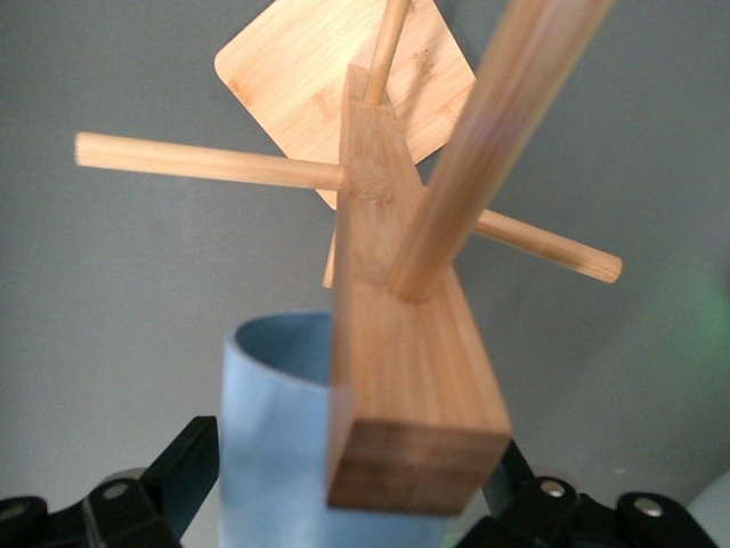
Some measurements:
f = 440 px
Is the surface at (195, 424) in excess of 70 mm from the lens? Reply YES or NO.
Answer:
YES.
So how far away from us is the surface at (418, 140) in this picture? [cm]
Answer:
36.7 cm.
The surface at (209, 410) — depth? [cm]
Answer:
56.0 cm.
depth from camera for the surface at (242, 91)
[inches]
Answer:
13.4 in.
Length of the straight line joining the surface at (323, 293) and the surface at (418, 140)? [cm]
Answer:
18.5 cm.
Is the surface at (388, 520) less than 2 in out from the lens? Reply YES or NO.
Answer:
NO.
